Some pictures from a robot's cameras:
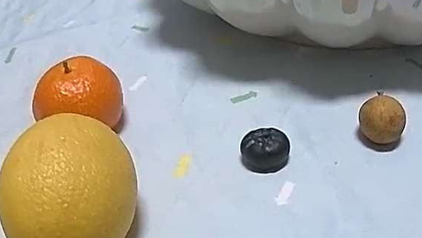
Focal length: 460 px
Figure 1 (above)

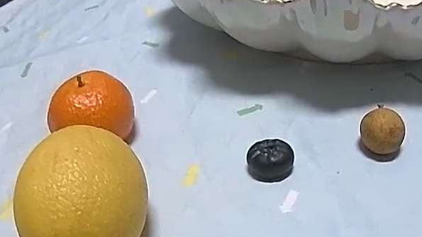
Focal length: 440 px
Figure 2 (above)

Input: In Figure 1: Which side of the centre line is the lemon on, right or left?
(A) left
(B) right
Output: A
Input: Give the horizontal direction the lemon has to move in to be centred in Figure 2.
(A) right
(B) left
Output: A
